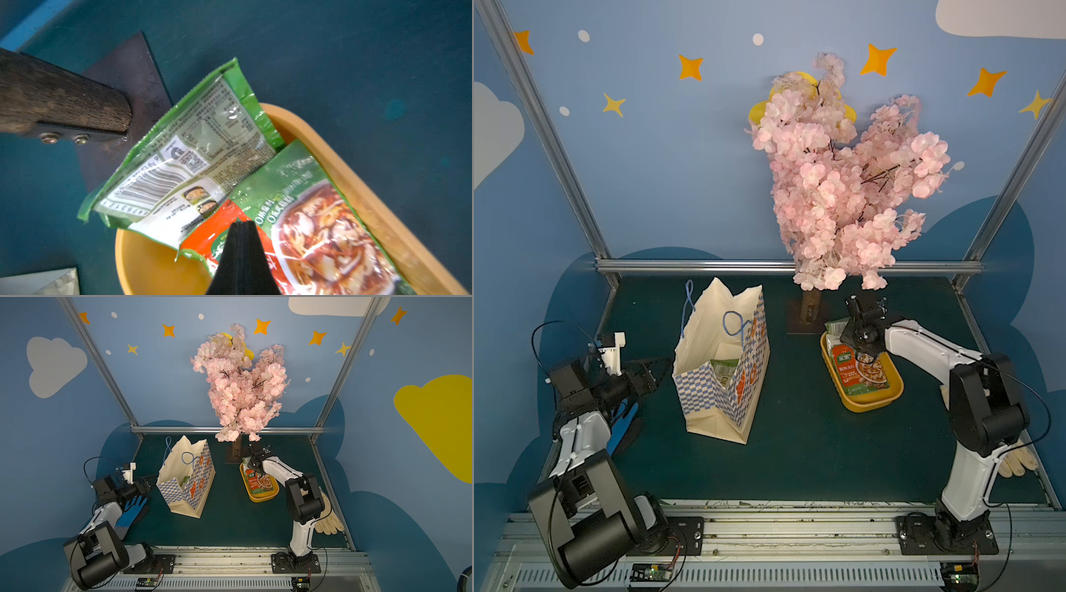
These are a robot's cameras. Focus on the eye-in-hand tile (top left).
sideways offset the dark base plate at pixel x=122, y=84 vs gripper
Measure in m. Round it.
Left: 0.14 m.
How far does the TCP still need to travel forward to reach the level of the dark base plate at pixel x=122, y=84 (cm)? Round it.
Around 15 cm.
